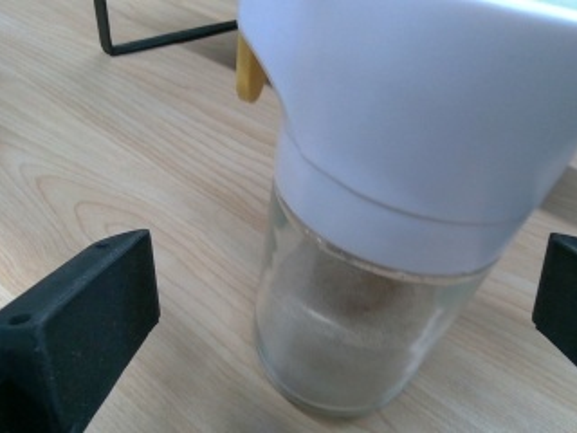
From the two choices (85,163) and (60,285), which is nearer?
(60,285)

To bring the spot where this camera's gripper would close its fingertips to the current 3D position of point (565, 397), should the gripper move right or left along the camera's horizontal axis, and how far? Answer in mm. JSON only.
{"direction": "right", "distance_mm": 82}

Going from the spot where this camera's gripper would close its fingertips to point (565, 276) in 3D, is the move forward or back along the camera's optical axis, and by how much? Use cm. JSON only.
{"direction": "back", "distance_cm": 3.0}

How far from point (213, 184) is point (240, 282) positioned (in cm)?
5.9

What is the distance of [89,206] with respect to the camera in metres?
0.168

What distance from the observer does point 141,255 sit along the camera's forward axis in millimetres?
83

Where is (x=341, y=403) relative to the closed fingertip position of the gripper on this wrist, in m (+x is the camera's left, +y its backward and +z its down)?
(-0.001, -0.002, 0.048)

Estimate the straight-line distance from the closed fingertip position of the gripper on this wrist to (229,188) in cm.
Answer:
9.2

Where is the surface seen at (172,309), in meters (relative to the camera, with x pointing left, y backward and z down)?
(0.040, -0.138, 0.032)

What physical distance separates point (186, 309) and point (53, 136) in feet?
0.411

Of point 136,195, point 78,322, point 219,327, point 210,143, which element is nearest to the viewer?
point 78,322

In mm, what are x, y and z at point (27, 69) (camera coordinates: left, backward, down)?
(159, -248, -90)

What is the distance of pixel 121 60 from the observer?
0.275 meters

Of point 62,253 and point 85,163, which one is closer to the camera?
point 62,253

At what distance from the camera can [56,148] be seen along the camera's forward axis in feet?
0.636

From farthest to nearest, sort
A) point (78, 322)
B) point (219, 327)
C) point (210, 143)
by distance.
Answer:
point (210, 143) → point (219, 327) → point (78, 322)

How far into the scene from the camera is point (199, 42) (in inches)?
12.60

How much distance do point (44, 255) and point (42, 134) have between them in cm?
8.4

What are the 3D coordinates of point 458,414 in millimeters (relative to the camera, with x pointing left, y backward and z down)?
(-55, -123, 64)

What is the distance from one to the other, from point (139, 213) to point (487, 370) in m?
0.149

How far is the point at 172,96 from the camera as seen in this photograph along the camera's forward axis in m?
0.248

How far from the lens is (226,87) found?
0.876ft

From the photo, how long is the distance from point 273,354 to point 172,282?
0.168 feet

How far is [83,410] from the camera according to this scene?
0.211ft

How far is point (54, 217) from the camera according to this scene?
0.162m

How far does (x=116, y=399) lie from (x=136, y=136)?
0.139m

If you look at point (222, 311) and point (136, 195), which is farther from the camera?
point (136, 195)
